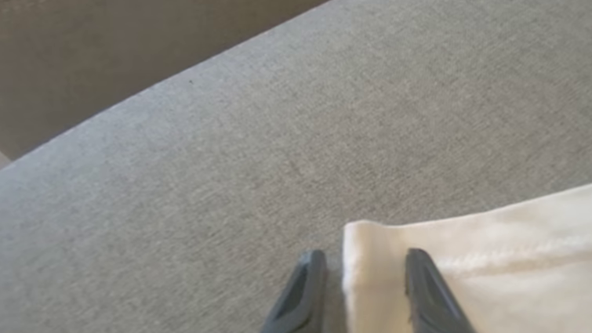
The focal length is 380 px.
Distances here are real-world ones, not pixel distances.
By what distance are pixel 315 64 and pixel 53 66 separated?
16.8 cm

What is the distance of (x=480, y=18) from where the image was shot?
13.6 centimetres

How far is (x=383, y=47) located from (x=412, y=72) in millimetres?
15

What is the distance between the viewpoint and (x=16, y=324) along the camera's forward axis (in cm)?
10.2

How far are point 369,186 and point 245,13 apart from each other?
179 millimetres

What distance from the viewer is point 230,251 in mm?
103

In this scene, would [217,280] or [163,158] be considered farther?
[163,158]

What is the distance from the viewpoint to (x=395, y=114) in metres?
0.119

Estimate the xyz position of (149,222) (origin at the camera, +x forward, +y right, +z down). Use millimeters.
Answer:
(112, -40, 16)

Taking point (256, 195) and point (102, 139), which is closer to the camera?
point (256, 195)

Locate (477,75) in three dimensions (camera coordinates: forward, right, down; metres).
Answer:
(0.122, 0.058, -0.030)

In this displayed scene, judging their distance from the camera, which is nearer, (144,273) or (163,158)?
(144,273)

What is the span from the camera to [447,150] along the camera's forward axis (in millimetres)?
108

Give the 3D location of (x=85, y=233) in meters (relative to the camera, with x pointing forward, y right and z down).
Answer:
(0.114, -0.057, 0.019)

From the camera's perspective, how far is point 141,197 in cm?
11.7

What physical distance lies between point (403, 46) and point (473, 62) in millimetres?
24

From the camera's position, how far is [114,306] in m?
0.100

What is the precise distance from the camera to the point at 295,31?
148 mm

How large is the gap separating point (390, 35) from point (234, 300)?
0.336ft

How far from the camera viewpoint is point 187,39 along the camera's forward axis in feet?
0.809

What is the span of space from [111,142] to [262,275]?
0.222 ft
